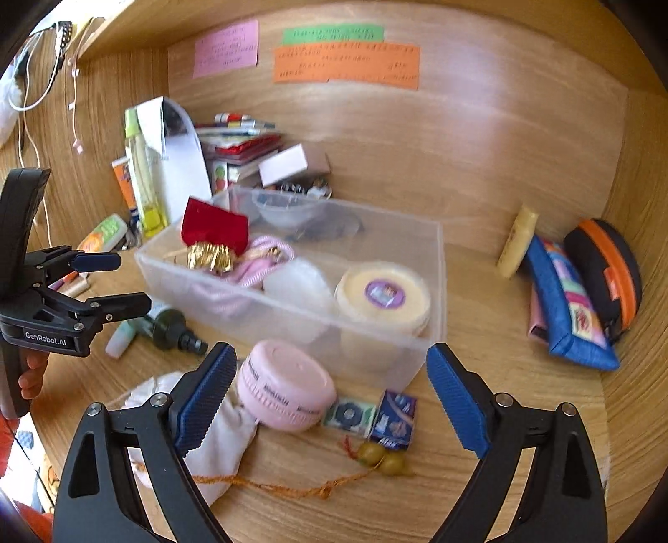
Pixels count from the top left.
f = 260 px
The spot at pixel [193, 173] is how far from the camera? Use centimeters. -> 29.0 cm
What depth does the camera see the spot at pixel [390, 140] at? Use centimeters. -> 30.5 cm
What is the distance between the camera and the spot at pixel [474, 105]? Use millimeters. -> 230 mm
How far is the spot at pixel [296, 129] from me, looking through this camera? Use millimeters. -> 340 mm
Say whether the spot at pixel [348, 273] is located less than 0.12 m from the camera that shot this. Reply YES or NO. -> NO
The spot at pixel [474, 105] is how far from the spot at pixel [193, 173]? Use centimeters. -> 37.5 cm
